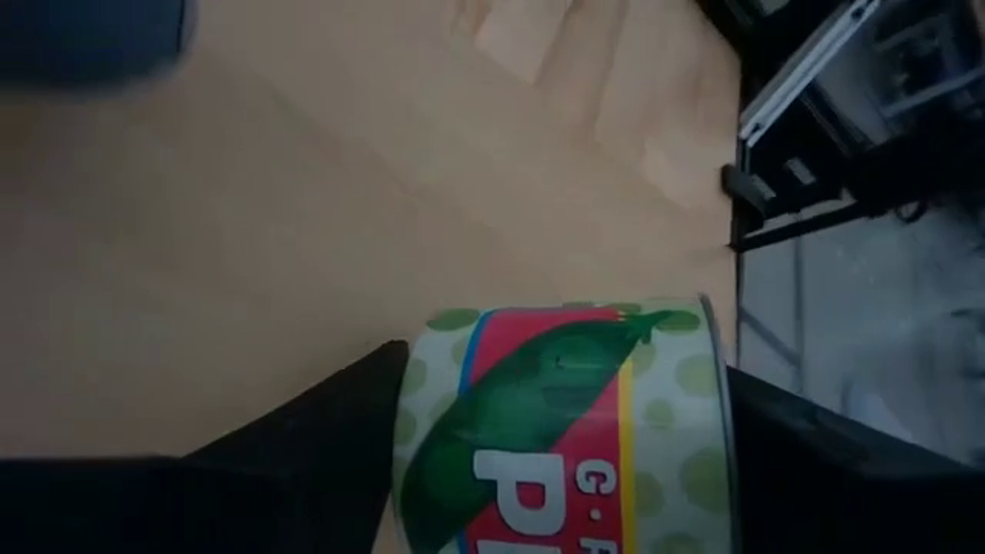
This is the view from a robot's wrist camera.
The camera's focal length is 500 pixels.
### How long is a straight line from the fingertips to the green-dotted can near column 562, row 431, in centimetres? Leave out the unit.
3.5

